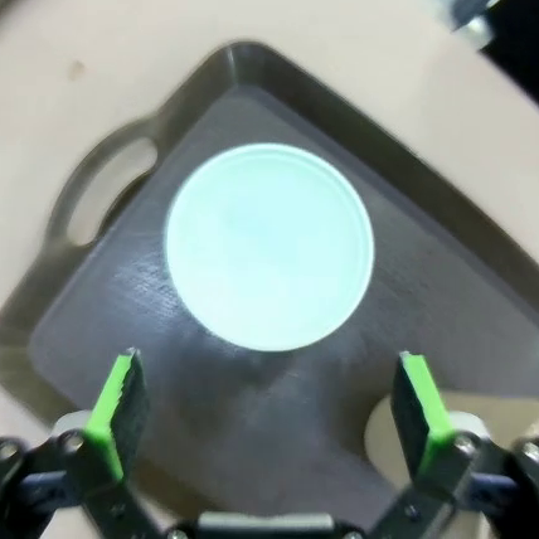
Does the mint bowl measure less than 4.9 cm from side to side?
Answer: No.
